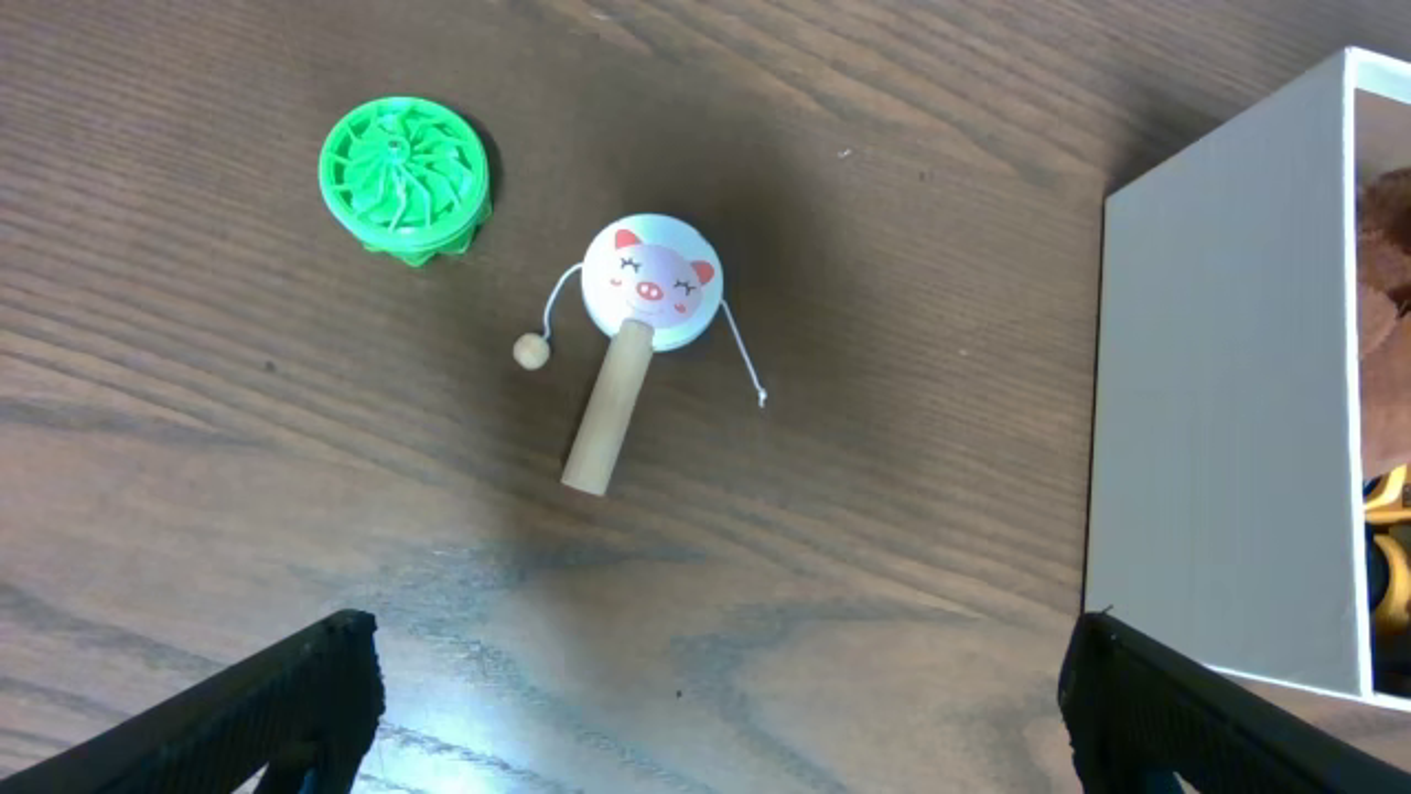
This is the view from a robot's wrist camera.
### To widen the gap between the green round toy located at (404, 166) and the pig-faced rattle drum located at (653, 283) by moving only the pig-faced rattle drum located at (653, 283), should it be shoved left or right in the image?
a: left
b: right
b

### If the pig-faced rattle drum located at (653, 283) and the green round toy located at (404, 166) were packed into a tray keeping their left-to-right order from the photo, which end would the green round toy located at (404, 166) go in, left or right?
a: right
b: left
b

